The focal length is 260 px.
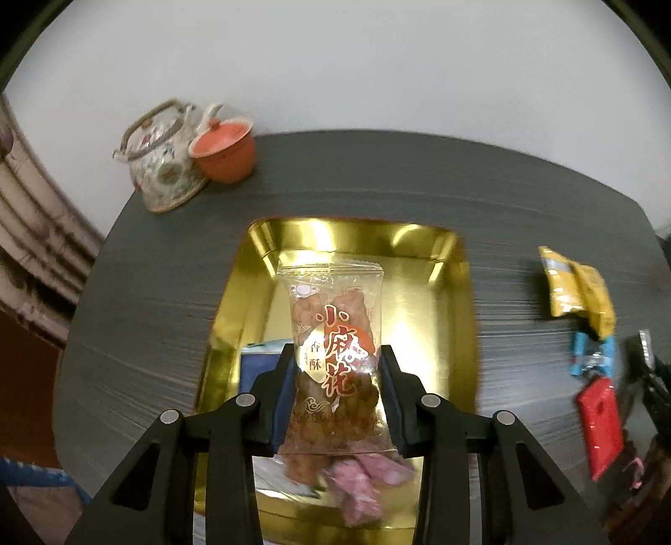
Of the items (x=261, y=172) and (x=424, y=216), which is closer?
(x=424, y=216)

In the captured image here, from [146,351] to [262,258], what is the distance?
0.510 ft

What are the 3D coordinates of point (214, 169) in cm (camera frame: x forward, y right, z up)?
(26.8, -14.7, 13.9)

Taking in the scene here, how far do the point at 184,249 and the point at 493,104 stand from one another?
0.476 m

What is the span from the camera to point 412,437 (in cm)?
6.5

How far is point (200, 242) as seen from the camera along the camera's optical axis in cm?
26.2

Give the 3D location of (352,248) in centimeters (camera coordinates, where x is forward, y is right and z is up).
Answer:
(22.7, 1.5, 3.1)

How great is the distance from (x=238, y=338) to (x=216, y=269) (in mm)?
87

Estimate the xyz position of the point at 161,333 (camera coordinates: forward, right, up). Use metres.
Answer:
(0.211, -0.173, -0.050)

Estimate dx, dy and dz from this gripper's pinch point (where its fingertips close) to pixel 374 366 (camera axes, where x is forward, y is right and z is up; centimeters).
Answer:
(-2.4, 1.7, -0.1)

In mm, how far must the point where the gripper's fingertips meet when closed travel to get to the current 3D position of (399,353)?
79

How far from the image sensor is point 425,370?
0.181 m

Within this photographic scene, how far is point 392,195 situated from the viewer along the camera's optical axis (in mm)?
274

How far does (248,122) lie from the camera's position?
265 mm

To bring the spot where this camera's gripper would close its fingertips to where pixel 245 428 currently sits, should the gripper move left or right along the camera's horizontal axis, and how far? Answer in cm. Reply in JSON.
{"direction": "left", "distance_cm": 2.8}

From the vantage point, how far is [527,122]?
27.1 centimetres

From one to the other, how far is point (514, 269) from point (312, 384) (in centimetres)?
23.1

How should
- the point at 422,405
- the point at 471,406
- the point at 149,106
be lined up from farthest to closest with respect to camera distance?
1. the point at 149,106
2. the point at 471,406
3. the point at 422,405

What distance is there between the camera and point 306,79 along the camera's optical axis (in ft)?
0.919

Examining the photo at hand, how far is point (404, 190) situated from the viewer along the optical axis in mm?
278

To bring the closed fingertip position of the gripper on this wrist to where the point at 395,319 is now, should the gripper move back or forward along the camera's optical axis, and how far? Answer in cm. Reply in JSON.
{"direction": "forward", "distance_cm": 7.2}

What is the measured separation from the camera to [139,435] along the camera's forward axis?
0.159 meters

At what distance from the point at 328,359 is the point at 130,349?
0.238 m

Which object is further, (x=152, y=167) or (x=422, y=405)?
(x=152, y=167)

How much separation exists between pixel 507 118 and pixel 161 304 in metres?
0.542

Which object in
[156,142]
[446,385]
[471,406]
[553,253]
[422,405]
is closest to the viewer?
[422,405]

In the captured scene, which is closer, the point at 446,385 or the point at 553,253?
the point at 446,385
